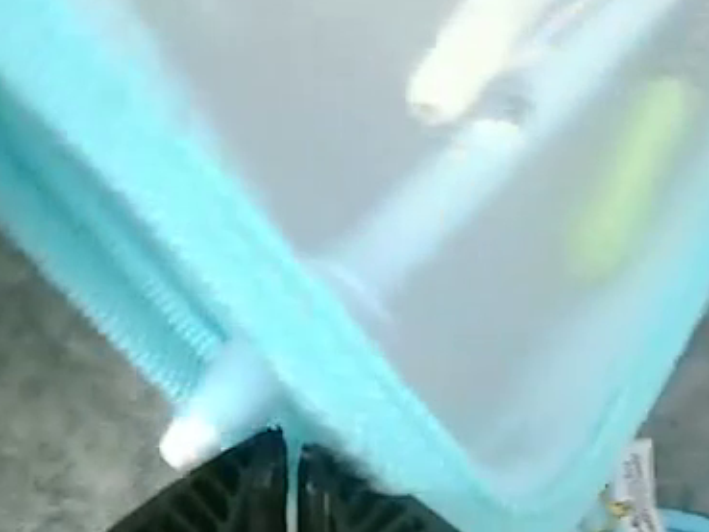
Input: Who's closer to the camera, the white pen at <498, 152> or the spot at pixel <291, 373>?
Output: The spot at pixel <291, 373> is nearer.
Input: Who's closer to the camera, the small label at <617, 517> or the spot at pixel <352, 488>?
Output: The spot at pixel <352, 488> is nearer.
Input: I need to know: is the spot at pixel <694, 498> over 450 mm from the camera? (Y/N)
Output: N.
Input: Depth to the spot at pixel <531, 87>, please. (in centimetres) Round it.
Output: The camera is 20 cm from the spot at pixel <531, 87>.
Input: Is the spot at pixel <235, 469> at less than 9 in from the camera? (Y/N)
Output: Y.
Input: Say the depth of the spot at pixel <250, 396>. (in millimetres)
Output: Its depth is about 126 mm.
